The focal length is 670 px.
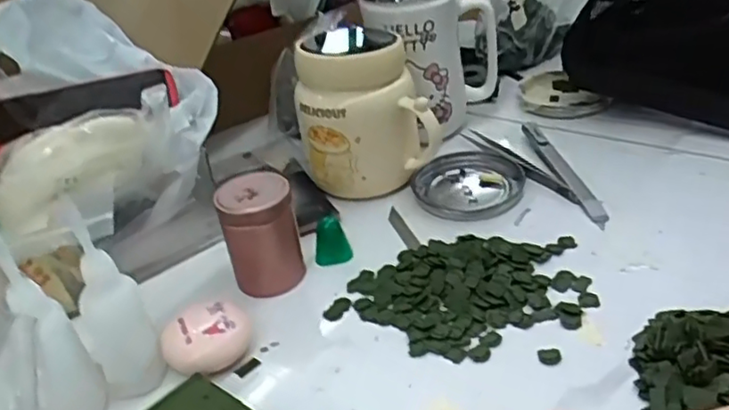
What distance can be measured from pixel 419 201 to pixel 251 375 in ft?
0.58

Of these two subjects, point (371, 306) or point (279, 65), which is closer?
point (371, 306)

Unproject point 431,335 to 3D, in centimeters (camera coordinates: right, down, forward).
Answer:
(3.7, 7.1, 36.3)

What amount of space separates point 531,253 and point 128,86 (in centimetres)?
33.4

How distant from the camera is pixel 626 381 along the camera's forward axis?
326 millimetres

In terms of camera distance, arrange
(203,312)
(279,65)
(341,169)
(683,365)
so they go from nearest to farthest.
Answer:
(683,365) < (203,312) < (341,169) < (279,65)

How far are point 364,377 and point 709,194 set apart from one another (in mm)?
270

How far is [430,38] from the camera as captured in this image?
49.3 centimetres

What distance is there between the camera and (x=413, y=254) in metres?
0.42

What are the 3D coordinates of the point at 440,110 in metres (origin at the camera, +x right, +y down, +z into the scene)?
(0.060, -0.075, 0.526)

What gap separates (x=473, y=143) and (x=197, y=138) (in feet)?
0.71

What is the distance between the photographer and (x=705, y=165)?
477 mm

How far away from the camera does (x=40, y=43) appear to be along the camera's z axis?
19.77 inches

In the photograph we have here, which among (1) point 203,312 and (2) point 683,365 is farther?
(1) point 203,312

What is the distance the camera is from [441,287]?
0.39 meters

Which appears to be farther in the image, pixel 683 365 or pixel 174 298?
pixel 174 298

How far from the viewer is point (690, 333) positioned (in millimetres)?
332

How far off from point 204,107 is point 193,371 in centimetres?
19.0

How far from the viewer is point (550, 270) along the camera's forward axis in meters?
0.40

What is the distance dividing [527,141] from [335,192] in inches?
6.07

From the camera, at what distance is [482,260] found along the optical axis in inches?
15.64

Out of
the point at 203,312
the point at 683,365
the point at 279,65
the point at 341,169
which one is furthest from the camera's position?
the point at 279,65

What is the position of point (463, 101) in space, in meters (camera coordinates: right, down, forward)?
(0.084, -0.088, 0.566)
